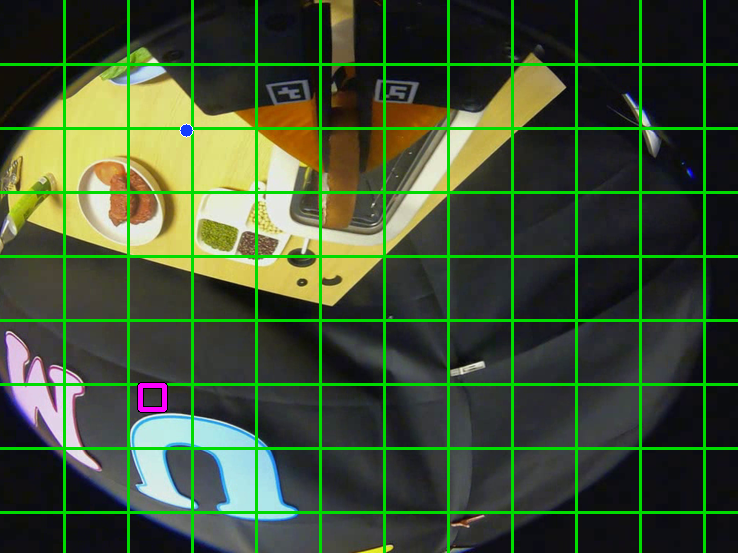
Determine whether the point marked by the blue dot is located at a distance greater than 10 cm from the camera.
Yes

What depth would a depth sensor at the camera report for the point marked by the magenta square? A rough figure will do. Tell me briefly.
The point marked by the magenta square sits 27 cm from the camera.

